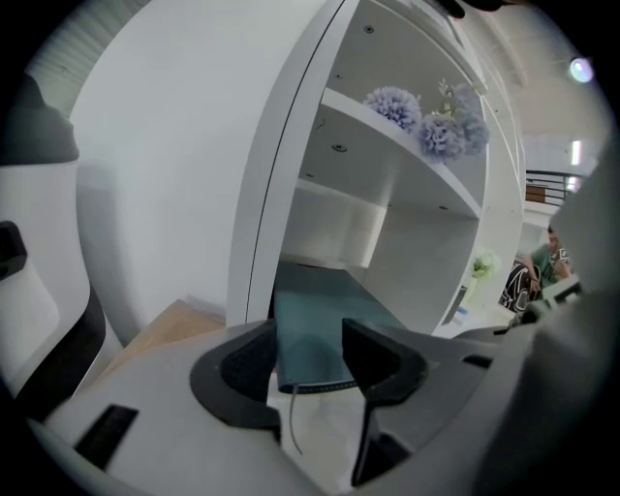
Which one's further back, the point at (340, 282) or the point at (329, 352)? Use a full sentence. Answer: In this photo, of the point at (340, 282) and the point at (329, 352), the more distant one is the point at (340, 282).
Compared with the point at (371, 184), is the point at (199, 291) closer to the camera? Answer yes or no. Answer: no
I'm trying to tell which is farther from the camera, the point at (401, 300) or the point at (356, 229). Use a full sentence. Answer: Looking at the point at (401, 300) and the point at (356, 229), the one further back is the point at (356, 229).
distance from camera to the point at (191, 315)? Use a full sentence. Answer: In this image, the depth of the point at (191, 315) is roughly 25.0 cm.
